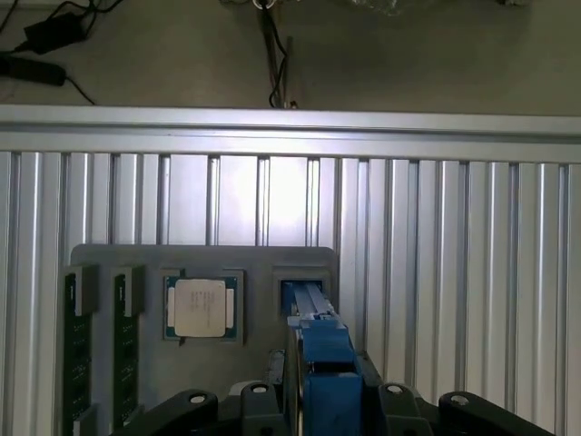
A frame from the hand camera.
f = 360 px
[INFO] deeper of the small square chip at (201, 307) and point (403, 49): Point (403, 49)
[INFO] nearer to lens (point (383, 404) / point (335, 222)): Point (383, 404)
[INFO] far object point (494, 102) vs point (253, 347): Point (494, 102)
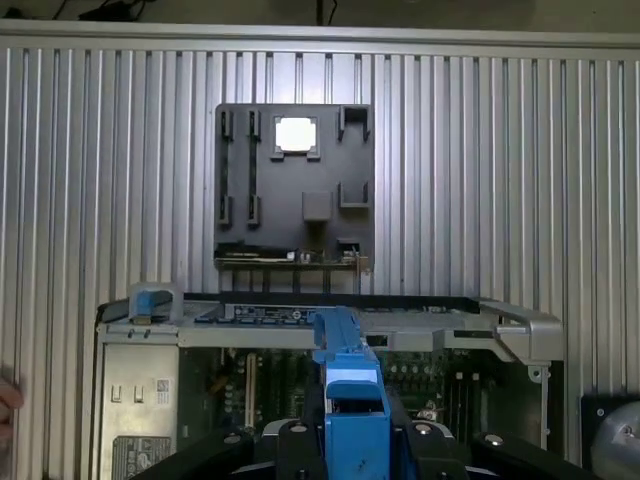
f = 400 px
[INFO] nearer to lens (point (624, 136) / point (159, 334)): Point (159, 334)
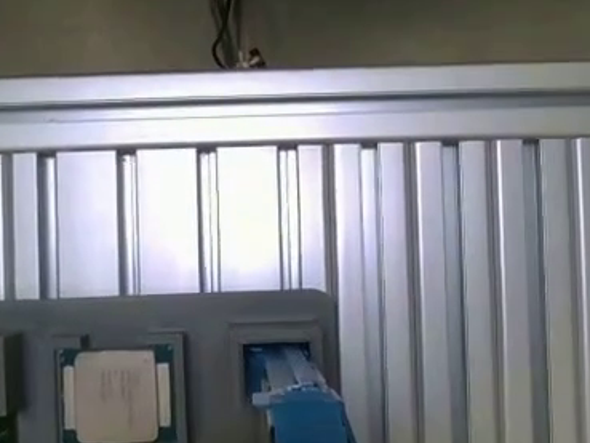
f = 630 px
[INFO] nearer to lens (point (549, 29) / the small square silver chip at (120, 394)): The small square silver chip at (120, 394)
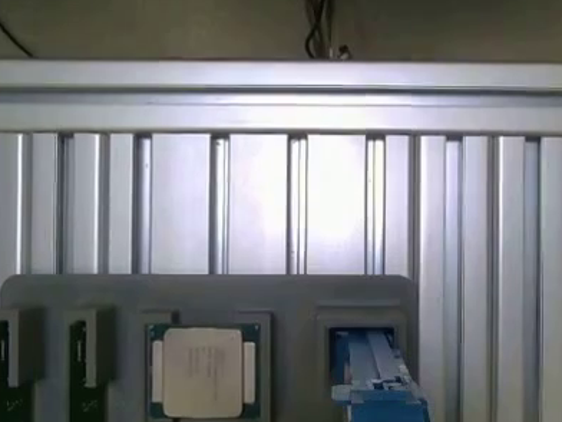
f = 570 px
[INFO] nearer to lens (the flat rectangular silver-grey metal disk at (370, 362) / the small square silver chip at (202, 373)): The flat rectangular silver-grey metal disk
